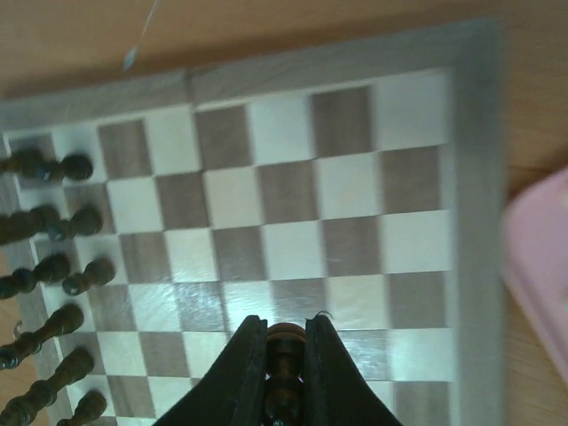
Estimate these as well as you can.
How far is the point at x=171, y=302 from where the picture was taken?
Close to 20.0 centimetres.
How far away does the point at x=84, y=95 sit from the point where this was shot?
Looks like 18.4 centimetres.
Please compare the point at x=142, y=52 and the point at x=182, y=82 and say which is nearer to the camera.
Going with the point at x=182, y=82.
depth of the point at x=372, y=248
The camera is 17.4 centimetres from the point at x=372, y=248.
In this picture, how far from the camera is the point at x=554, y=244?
I'd estimate 17.8 centimetres.
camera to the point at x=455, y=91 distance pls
I'd say 15.5 centimetres.
